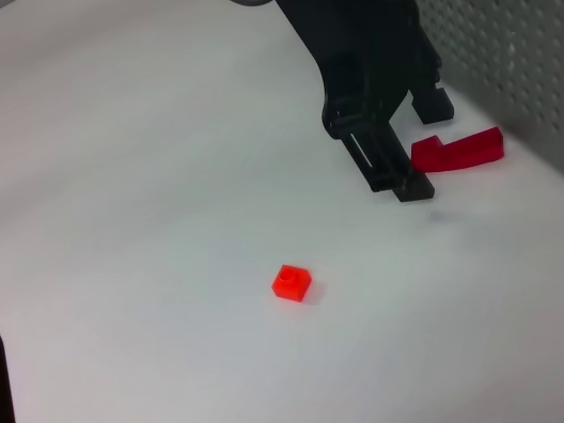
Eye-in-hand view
> Estimate, in the real 3D scene, the distance from the red block near column 292, row 283 to the surface at column 10, row 324.
Roughly 18.9 cm in a straight line.
> Estimate, in the real 3D scene, the distance from the surface at column 504, row 370 to the surface at column 329, row 215.
Roughly 13.3 cm in a straight line.
> Estimate, in the real 3D scene, the distance from the surface at column 482, row 251 to the surface at column 136, row 97.
Roughly 30.7 cm in a straight line.
> Estimate, in the real 3D scene, the distance from the surface at column 0, row 74 to the surface at column 68, row 199.
Roughly 22.0 cm in a straight line.
> depth of the red block near column 292, row 283
Approximately 34.3 cm.
> At what distance from the camera does the surface at column 329, row 215 appear?
Its depth is about 37.8 cm.
> Please report the distance between the lens and the surface at column 504, row 370.
28.9 cm or so.
